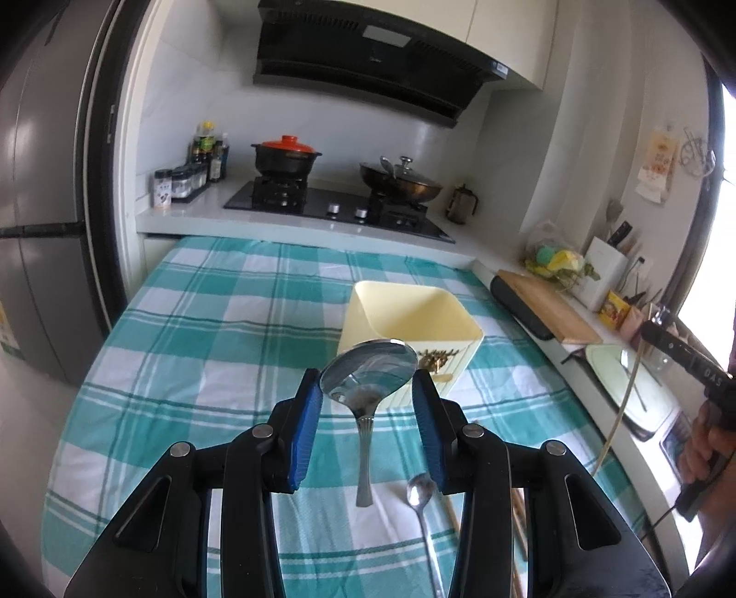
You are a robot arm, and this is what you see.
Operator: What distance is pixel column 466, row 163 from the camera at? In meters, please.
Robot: approximately 1.244 m
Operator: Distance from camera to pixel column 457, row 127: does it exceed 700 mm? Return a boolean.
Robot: true
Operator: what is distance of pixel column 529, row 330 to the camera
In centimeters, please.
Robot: approximately 61.6 cm
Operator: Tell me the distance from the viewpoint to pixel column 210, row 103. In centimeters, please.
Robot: approximately 85.1 cm
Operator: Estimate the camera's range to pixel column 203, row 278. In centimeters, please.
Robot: approximately 51.2 cm
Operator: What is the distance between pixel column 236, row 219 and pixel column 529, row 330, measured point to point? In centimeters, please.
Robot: approximately 79.6 cm
